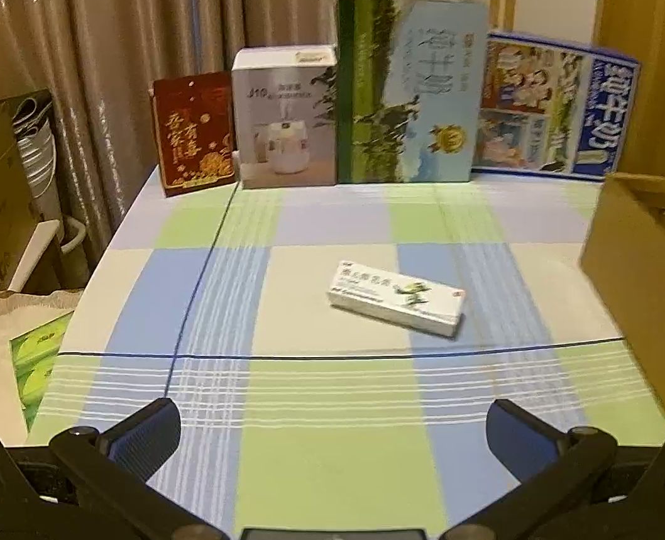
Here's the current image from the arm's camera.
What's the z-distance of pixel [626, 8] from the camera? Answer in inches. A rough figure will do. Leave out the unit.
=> 24
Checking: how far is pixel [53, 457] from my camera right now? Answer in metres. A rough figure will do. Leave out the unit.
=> 0.08
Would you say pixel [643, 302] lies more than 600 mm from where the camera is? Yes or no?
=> No.
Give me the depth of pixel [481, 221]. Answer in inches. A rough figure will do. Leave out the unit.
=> 23
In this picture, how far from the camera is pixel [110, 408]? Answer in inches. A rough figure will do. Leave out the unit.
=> 14
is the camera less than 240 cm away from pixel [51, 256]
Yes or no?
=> Yes.
